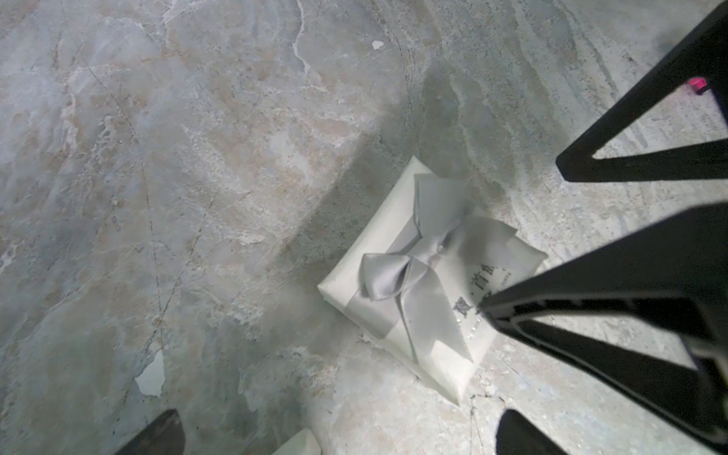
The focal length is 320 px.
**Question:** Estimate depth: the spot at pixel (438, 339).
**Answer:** 12.8 centimeters

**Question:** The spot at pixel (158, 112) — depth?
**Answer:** 20.9 centimeters

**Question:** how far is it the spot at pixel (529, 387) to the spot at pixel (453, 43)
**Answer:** 22.3 centimeters

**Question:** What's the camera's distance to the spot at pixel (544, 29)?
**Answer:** 26.4 centimeters

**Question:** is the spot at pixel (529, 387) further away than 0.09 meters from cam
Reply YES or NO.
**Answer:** YES

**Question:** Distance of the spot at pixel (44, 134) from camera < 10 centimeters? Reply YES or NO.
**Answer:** NO

